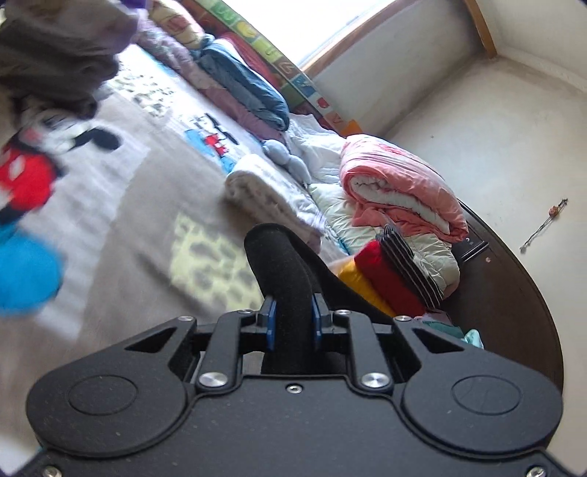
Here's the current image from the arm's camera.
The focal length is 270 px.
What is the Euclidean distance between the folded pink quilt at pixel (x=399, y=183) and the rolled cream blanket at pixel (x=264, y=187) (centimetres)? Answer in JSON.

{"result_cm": 63.6}

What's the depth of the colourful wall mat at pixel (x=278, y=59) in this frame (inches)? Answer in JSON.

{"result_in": 52.5}

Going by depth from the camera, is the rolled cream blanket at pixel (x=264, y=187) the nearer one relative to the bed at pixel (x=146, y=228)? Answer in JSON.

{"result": false}

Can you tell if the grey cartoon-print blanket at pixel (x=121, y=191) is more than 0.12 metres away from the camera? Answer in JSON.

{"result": true}

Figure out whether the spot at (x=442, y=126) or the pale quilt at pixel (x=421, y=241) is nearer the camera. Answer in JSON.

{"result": "pale quilt at pixel (x=421, y=241)"}

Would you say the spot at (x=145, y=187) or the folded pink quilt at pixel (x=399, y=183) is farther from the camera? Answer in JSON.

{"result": "folded pink quilt at pixel (x=399, y=183)"}

